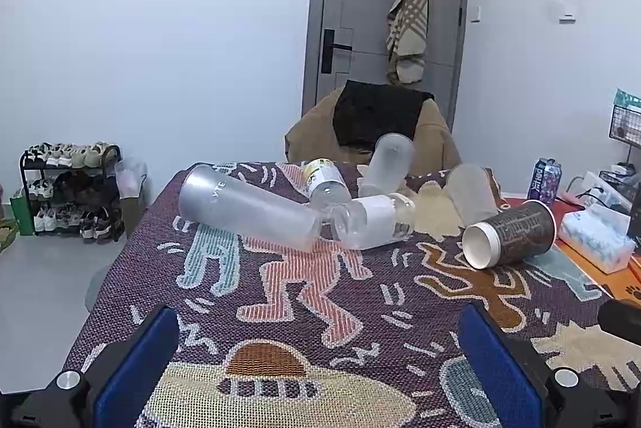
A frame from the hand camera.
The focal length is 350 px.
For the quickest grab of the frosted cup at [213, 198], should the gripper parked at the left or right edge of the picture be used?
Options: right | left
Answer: left
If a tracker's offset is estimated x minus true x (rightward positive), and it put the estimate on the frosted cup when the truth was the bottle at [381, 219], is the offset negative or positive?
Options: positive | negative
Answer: negative
